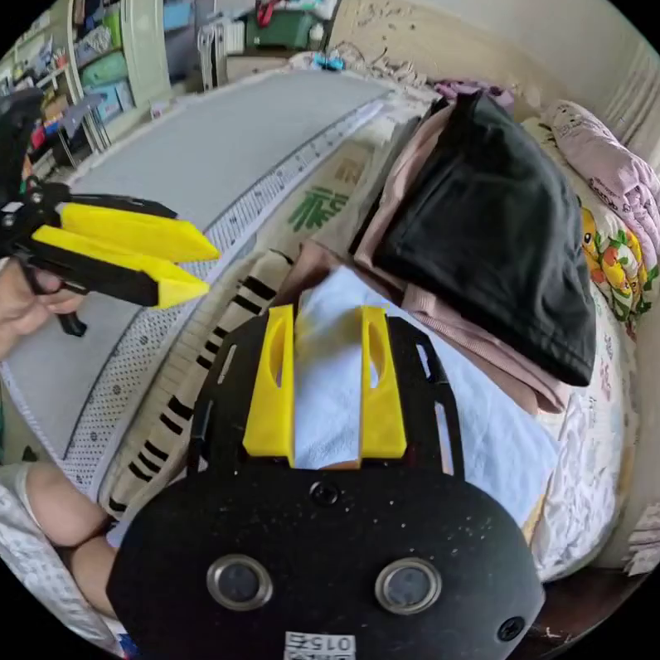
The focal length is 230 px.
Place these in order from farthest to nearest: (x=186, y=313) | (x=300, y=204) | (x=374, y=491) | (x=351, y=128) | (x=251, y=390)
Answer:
(x=351, y=128)
(x=300, y=204)
(x=186, y=313)
(x=251, y=390)
(x=374, y=491)

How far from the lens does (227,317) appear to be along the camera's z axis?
207 mm

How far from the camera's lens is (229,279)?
0.782 feet

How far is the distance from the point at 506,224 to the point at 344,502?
21.1cm

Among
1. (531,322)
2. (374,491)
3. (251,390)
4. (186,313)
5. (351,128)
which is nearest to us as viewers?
(374,491)

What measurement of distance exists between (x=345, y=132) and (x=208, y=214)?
365mm

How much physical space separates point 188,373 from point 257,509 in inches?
7.49

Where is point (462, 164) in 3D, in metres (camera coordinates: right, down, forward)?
(0.129, -0.157, 0.170)

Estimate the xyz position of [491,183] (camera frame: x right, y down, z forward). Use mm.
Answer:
(146, -129, 156)

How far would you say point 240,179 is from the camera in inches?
11.39

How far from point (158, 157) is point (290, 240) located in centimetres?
32.1

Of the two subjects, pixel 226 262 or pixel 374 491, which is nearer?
pixel 374 491

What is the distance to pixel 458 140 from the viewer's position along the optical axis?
178mm

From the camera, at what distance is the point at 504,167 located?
6.00 inches

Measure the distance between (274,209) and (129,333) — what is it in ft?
0.764

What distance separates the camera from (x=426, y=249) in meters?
0.164

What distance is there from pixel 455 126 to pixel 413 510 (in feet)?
1.067

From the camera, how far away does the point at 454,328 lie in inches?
7.10

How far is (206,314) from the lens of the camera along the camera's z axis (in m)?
0.220

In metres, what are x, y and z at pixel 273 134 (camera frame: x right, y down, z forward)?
(-0.111, -0.373, 0.350)

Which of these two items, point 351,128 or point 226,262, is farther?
point 351,128

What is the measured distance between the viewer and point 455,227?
16.0cm

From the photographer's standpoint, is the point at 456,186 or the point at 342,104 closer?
the point at 456,186
